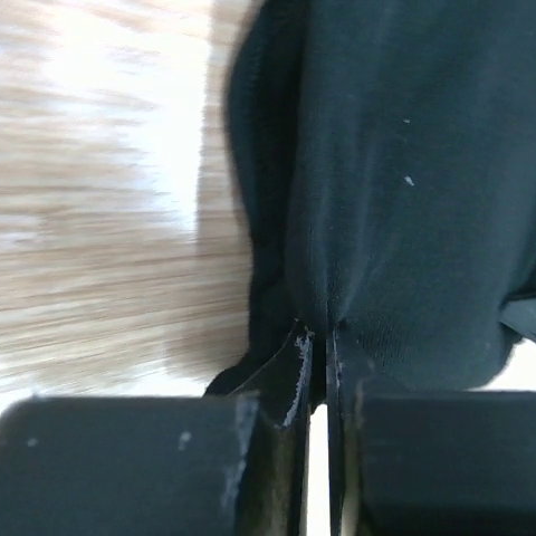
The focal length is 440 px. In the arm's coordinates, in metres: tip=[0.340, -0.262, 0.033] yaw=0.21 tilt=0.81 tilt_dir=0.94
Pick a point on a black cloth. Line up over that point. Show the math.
Black cloth: at (407, 133)
Where the gripper would land: (293, 306)
Offset right in the picture ≈ 0.050 m
Offset up in the picture ≈ 0.060 m
Picture right, in the arm's axes = (cos(yaw), sin(yaw)) = (cos(0.21), sin(0.21)) = (0.978, 0.208)
Picture up, in the arm's axes = (-sin(yaw), cos(yaw)) = (-0.208, 0.978)
Move = offset right × picture right + offset up × picture up = 0.050 × (0.978, 0.208) + 0.060 × (-0.208, 0.978) = (0.036, 0.069) m
Target = tip + move = (0.340, -0.262) + (0.036, 0.069) = (0.376, -0.193) m
Distance to move = √(0.036² + 0.069²) = 0.078 m
Lined up before the move (within 0.02 m)? 0.078 ≥ 0.02, so no
